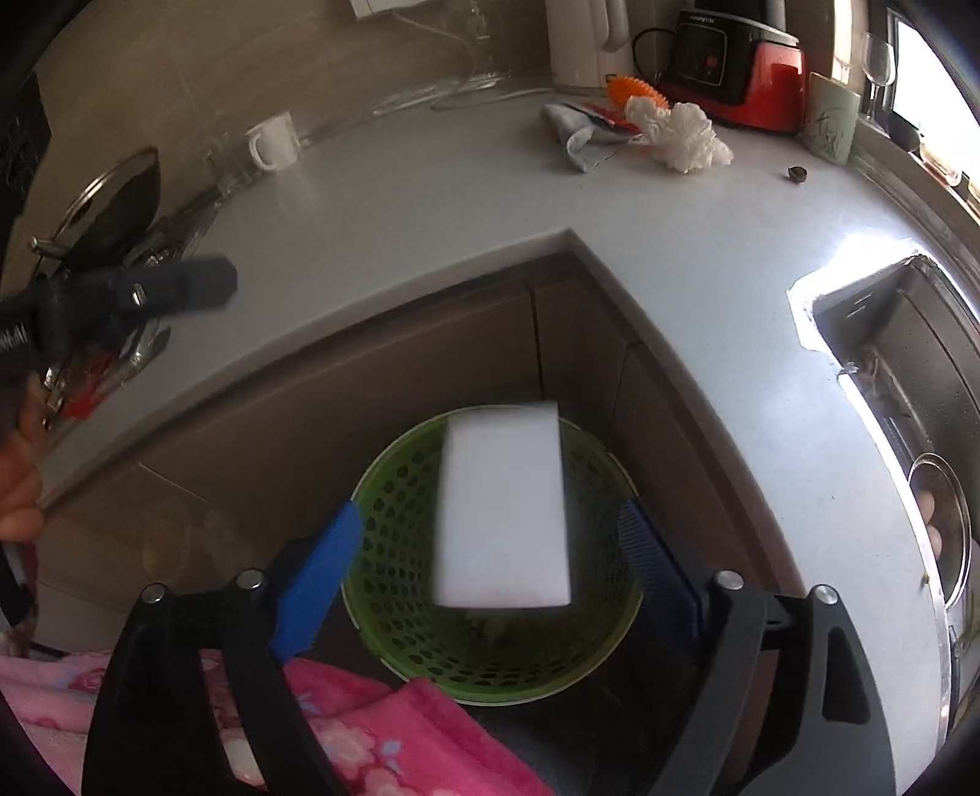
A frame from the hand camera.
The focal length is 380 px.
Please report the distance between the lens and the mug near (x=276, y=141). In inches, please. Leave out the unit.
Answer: 17.6
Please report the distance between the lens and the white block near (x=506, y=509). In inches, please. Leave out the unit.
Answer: 7.4
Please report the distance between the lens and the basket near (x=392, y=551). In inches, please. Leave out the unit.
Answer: 15.0
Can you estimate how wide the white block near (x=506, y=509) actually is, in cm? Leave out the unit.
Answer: 6.8
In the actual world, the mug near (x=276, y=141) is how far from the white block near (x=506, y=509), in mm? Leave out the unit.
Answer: 670
